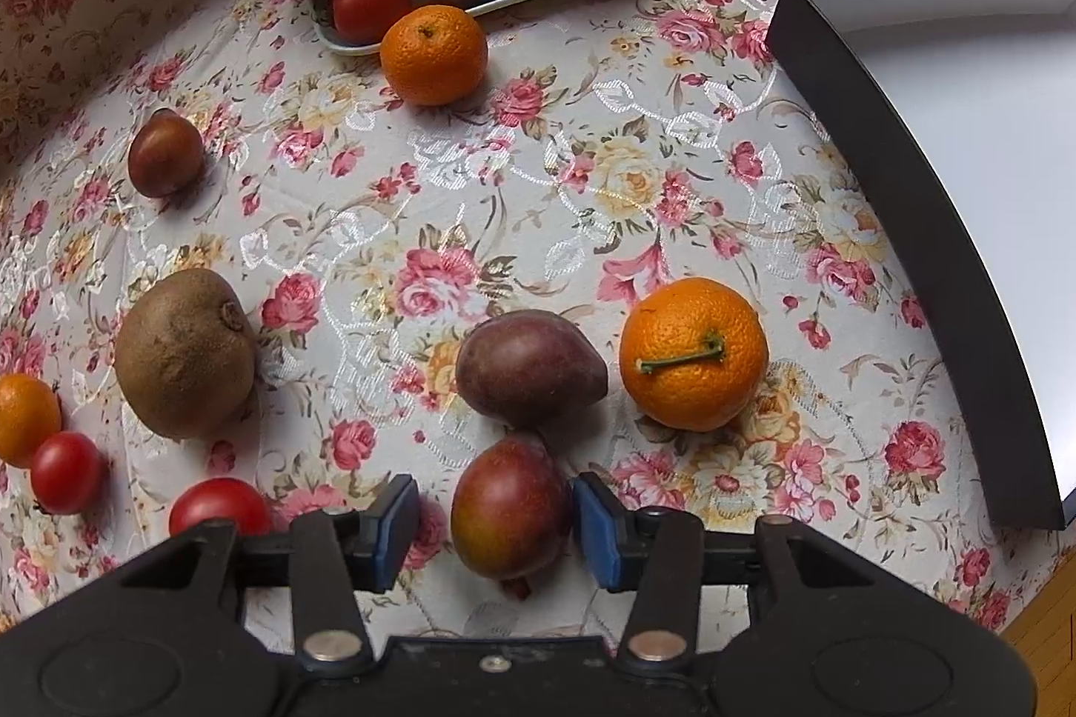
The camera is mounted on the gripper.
**Would it be a mistake to describe the reddish plum as being to the left of the mandarin at pixel 693,354 in this photo?**
no

**Horizontally in the camera view, the space between the reddish plum and the mandarin at pixel 693,354 lies on which side of the reddish plum, left or right?**
right

**Pushing a blind up over this picture from the bottom, which disappears first: the reddish plum or the mandarin at pixel 693,354?**
the reddish plum

